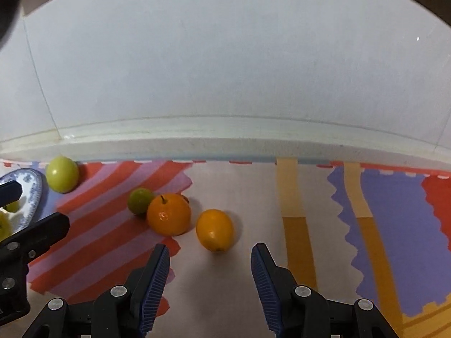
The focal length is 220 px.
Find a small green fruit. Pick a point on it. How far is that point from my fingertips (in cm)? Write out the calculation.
Where the fingertips would meet: at (211, 250), depth ≈ 12.9 cm
Small green fruit: at (140, 200), depth ≈ 20.9 cm
Forward = object depth − fingertip depth = 20.9 − 12.9 = 8.0 cm
Right of the fingertips ≈ -6.8 cm
Down from the fingertips ≈ -2.6 cm
Distance = √(forward² + right² + down²) = √(8.0² + (-6.8)² + (-2.6)²) = 10.8 cm
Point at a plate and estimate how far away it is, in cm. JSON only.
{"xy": [31, 187], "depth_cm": 25.5}
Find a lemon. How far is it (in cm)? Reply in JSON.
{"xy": [215, 230], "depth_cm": 17.5}
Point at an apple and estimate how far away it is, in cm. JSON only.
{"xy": [62, 174], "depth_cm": 23.4}
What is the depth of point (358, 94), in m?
0.189
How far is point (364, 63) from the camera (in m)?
0.162
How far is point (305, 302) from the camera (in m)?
0.068
